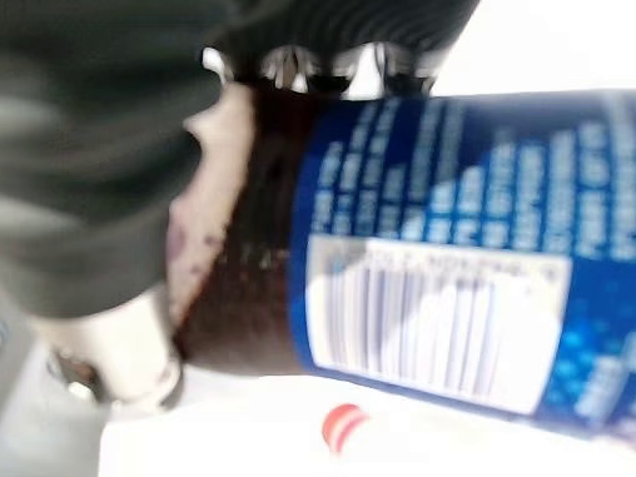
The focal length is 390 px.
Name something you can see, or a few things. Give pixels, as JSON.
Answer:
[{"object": "cola bottle", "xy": [451, 263]}]

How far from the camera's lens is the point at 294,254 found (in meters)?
0.074

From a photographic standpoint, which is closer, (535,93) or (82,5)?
(82,5)

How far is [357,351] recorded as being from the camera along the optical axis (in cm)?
7.7

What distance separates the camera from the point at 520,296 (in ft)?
0.219

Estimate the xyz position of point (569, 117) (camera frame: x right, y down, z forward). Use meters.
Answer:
(0.040, -0.019, 0.071)

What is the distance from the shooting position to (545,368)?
0.227ft

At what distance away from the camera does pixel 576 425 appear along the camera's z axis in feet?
0.241

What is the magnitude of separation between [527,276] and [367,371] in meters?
0.032

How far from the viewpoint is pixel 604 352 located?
0.217ft

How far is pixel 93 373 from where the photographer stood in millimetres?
73

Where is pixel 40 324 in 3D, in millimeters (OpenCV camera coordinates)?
(-50, 15, 65)

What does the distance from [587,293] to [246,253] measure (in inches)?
2.25

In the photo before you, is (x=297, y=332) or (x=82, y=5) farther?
(x=297, y=332)

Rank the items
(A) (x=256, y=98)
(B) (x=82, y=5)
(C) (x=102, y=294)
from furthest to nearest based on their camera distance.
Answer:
(A) (x=256, y=98)
(C) (x=102, y=294)
(B) (x=82, y=5)

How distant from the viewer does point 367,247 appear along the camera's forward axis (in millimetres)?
68

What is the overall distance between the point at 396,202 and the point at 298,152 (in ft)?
0.073

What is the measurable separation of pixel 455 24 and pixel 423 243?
0.045 metres
